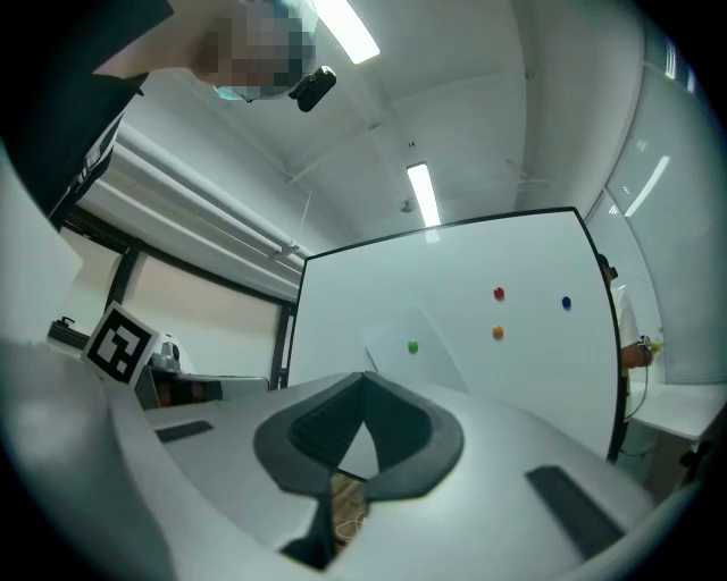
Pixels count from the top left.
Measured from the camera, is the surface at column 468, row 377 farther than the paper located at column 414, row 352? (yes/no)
no
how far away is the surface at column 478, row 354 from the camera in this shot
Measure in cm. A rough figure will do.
Estimated at 40 centimeters.
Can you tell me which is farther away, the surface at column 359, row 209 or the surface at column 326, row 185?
The surface at column 359, row 209 is deeper.
